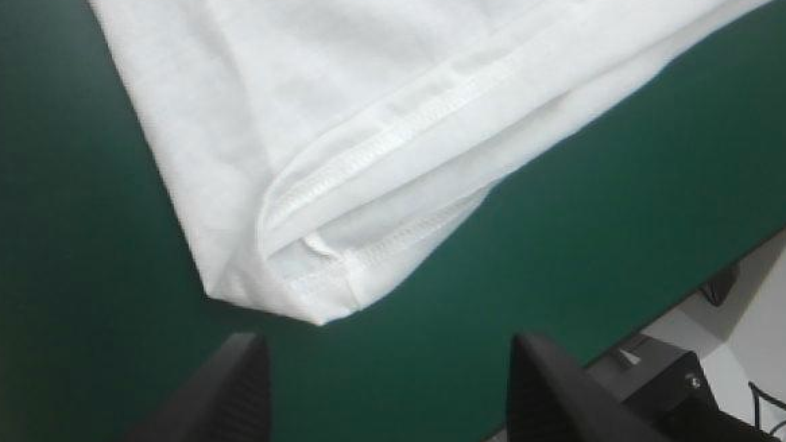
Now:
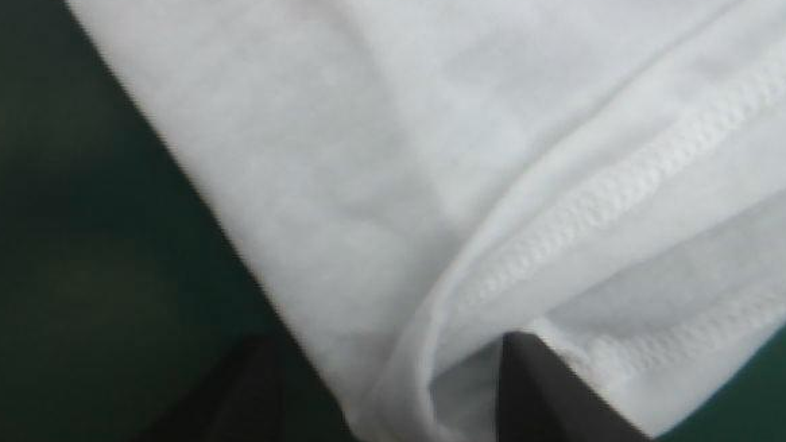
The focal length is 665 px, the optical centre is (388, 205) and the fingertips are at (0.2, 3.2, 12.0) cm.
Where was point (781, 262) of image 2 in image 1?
[429, 203]
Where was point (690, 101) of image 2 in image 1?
[388, 123]
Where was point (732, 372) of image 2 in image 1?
[414, 266]
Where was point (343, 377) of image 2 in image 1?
[207, 256]
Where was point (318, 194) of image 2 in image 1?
[206, 145]
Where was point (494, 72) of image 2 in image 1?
[298, 97]
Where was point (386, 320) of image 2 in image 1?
[233, 223]
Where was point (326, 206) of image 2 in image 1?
[210, 152]
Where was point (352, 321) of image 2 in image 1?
[216, 221]
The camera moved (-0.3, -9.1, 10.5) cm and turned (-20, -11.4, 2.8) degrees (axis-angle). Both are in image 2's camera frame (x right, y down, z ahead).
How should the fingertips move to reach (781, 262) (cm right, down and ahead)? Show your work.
Match in image 1: (429, 203)
Lens distortion: small
With the camera's turn undone = (429, 203) rotated by (20, 11.4, -2.8) degrees = (568, -50)
Disparity in y = -50 − 262 = -312 px
Pixels from centre = -50 − 205 = -255 px
Depth = (focal length × move down − pixels from centre × move ahead) ÷ disparity = (665 × (-9.1) − (-255) × 10.5) ÷ (-312) = (-6051.5 − (-2677.5)) ÷ (-312) = -3374 ÷ (-312) = 10.8 cm
Right of the camera = (x − centre x) × depth ÷ focal length = (781 − 388) × 10.8 ÷ 665 = 6.4 cm
Down from the camera = (y − centre y) × depth ÷ focal length = (262 − 205) × 10.8 ÷ 665 = 0.9 cm
From the fingertips = (right, down, depth) − fingertips = (6.4, 0.9, 10.8) − (0.2, 3.2, 12.0) = (6.2, -2.3, -1.2) cm
Between the fingers? no
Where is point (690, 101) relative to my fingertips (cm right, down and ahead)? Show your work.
Match in image 1: (388, 123)
Lens distortion: small
With the camera's turn undone = (388, 123) rotated by (20, 11.4, -2.8) degrees = (520, -143)
Disparity in y = -143 − 101 = -244 px
Pixels from centre = -143 − 205 = -348 px
Depth = (focal length × move down − pixels from centre × move ahead) ÷ disparity = (665 × (-9.1) − (-348) × 10.5) ÷ (-244) = (-6051.5 − (-3654)) ÷ (-244) = -2397.5 ÷ (-244) = 9.8 cm
Right of the camera = (x − centre x) × depth ÷ focal length = (690 − 388) × 9.8 ÷ 665 = 4.5 cm
Down from the camera = (y − centre y) × depth ÷ focal length = (101 − 205) × 9.8 ÷ 665 = -1.5 cm
From the fingertips = (right, down, depth) − fingertips = (4.5, -1.5, 9.8) − (0.2, 3.2, 12.0) = (4.3, -4.7, -2.2) cm
Between the fingers? no
